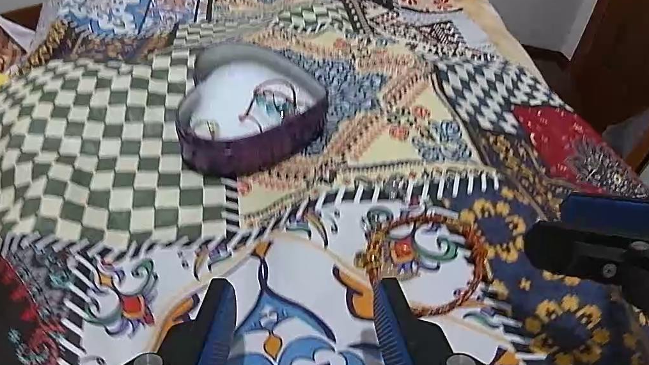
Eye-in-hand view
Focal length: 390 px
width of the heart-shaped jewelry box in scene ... 0.093 meters
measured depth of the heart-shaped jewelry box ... 0.252 meters
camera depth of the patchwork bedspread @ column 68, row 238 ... 0.187 meters
